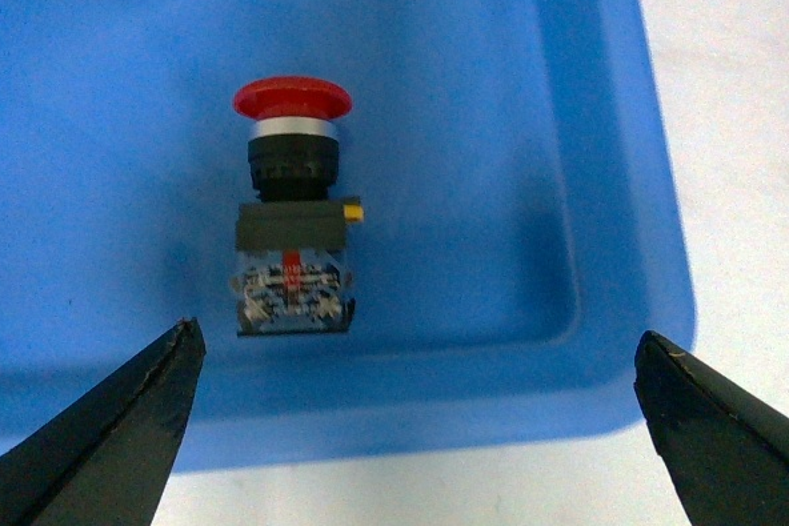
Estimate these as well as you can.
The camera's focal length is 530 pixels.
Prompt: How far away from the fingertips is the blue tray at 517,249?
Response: About 4.1 inches

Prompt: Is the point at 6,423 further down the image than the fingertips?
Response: Yes

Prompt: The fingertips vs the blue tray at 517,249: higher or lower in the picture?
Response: Lower

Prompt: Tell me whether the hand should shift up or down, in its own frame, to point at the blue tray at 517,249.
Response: Down

